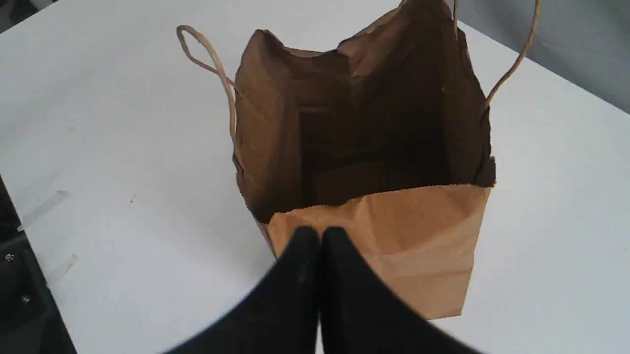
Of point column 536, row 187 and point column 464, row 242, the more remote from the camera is point column 536, row 187.
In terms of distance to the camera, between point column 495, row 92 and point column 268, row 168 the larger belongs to point column 495, row 92.
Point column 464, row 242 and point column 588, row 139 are 341 millimetres apart.
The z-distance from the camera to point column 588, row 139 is 555 millimetres.
